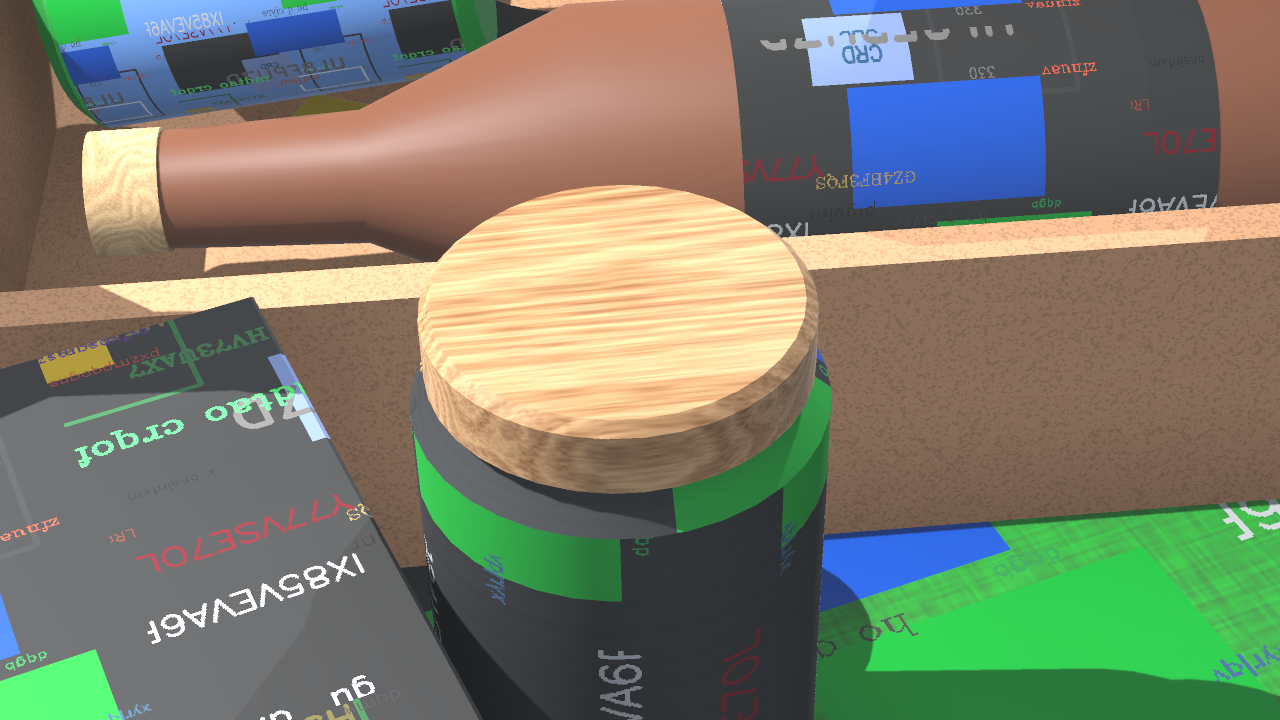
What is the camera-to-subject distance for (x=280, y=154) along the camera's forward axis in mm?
500

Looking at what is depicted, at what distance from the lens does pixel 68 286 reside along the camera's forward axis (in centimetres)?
54.6

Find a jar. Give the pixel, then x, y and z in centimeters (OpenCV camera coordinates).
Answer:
(624, 460), at (-0.2, 1.5, 31.8)

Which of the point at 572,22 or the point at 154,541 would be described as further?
the point at 572,22

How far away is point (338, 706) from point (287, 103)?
31.5cm

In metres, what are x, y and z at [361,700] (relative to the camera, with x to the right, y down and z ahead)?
(-0.042, 0.052, 0.327)

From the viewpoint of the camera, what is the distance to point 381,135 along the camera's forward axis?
0.499m

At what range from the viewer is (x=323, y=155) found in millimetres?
500

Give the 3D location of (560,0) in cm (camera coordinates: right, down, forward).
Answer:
(-2.4, -10.9, 65.1)

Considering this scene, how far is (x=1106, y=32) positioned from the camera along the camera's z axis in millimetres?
493

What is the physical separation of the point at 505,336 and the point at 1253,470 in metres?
0.217

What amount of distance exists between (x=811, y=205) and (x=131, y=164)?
158 millimetres

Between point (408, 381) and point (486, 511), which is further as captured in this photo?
point (408, 381)

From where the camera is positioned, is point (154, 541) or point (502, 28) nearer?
point (154, 541)

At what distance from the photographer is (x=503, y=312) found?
13.21 inches

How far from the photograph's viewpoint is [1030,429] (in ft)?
1.521

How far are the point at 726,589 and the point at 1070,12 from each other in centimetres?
21.5

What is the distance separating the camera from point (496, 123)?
1.603 ft
